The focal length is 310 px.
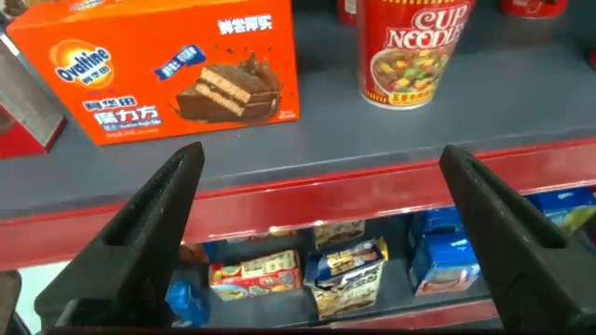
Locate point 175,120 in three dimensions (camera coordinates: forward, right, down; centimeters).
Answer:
(24.7, -10.0, -4.1)

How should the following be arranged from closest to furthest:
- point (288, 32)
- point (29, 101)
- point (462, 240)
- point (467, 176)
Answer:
point (467, 176), point (288, 32), point (29, 101), point (462, 240)

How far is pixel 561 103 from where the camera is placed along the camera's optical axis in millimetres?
243

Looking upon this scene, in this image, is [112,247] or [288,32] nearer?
[112,247]

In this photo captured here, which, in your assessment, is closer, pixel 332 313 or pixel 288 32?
pixel 288 32

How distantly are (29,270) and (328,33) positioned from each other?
14.79 inches

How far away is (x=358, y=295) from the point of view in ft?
1.748

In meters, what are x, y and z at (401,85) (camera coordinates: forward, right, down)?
(0.242, 0.082, -0.069)

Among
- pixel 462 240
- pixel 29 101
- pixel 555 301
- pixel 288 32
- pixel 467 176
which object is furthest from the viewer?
pixel 462 240

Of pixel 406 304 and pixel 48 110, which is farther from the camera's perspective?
pixel 406 304

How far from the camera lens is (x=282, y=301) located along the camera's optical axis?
1.944ft

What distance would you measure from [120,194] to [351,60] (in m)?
0.249

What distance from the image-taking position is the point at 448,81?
0.278 m

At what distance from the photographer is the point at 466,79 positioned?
0.908 ft

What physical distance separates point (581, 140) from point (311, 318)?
19.50 inches

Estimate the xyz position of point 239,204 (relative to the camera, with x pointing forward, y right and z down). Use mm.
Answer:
(216, -42, 23)

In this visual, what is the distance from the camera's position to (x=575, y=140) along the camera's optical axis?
22.4 cm

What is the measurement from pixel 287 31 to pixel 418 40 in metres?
0.092

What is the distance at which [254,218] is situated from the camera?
0.226m

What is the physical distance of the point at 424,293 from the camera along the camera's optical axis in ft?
1.879

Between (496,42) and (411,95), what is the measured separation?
154 millimetres

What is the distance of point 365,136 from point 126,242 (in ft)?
0.631

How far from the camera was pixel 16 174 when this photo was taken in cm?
24.1
